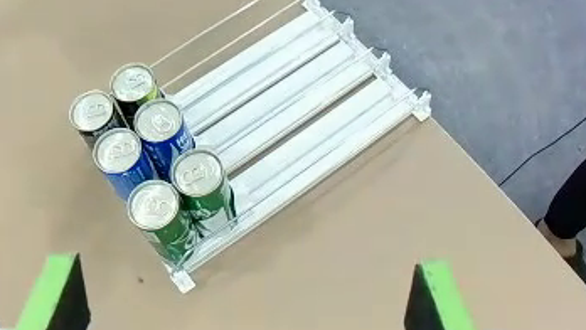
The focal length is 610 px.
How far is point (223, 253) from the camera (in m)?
0.692
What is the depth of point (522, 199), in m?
1.569
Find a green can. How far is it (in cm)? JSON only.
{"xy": [197, 174], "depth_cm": 59.2}
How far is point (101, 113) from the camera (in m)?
0.660
